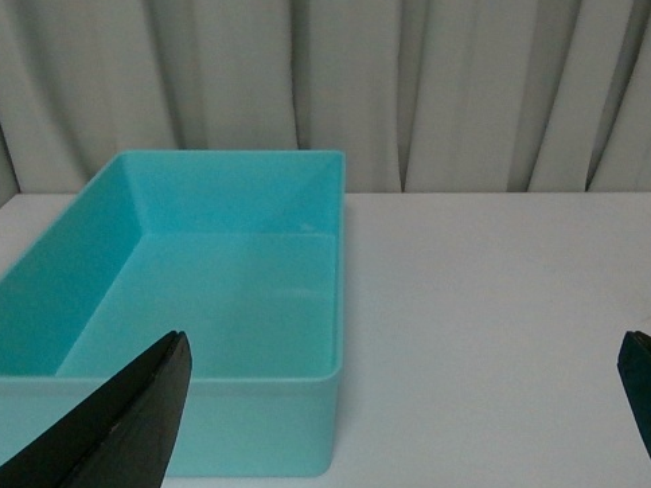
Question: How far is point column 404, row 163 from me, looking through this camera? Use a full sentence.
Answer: The image puts point column 404, row 163 at a depth of 0.661 meters.

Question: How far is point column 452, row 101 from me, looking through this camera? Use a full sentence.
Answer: The image puts point column 452, row 101 at a depth of 0.605 meters.

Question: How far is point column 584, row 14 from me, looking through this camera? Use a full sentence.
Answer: The image puts point column 584, row 14 at a depth of 0.547 meters.

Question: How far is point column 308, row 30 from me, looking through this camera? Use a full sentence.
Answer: The image puts point column 308, row 30 at a depth of 0.575 meters.

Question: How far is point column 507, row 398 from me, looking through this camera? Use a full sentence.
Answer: The image puts point column 507, row 398 at a depth of 0.411 meters.

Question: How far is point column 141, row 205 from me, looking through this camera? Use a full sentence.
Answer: The image puts point column 141, row 205 at a depth of 0.593 meters.

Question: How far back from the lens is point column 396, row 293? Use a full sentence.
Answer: Point column 396, row 293 lies at roughly 0.528 meters from the camera.

